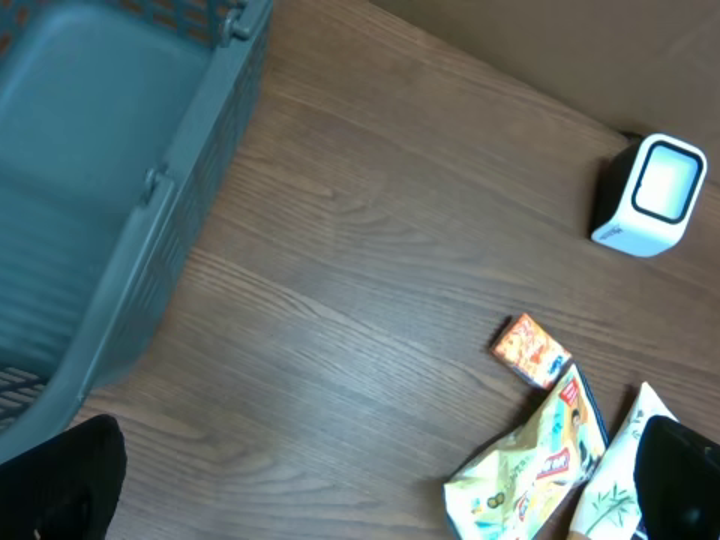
Say which is more distant from the camera: the spot at pixel <654, 315> or the spot at pixel <87, 363>.
[A] the spot at pixel <654, 315>
[B] the spot at pixel <87, 363>
Answer: A
Say the depth of the spot at pixel <498, 44>.
[A] 60.7 centimetres
[B] 29.1 centimetres
[C] 14.0 centimetres
Answer: A
At what distance from the camera does the spot at pixel <389, 509> appear?
[A] 18.5 centimetres
[B] 49.0 centimetres
[C] 30.1 centimetres
[D] 11.4 centimetres
Answer: B
